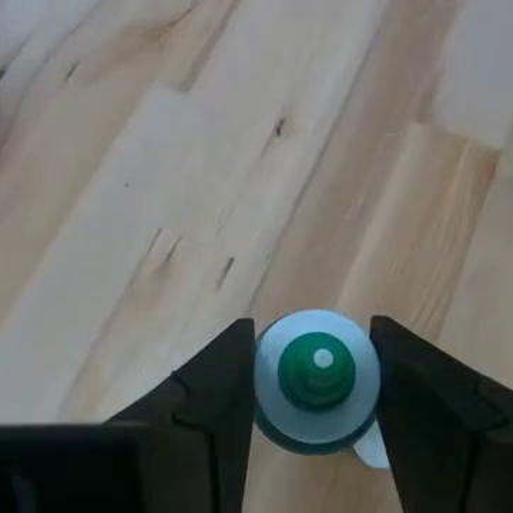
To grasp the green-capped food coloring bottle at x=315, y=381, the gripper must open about 25 mm.
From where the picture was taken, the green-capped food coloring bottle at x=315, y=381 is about 91 mm away.
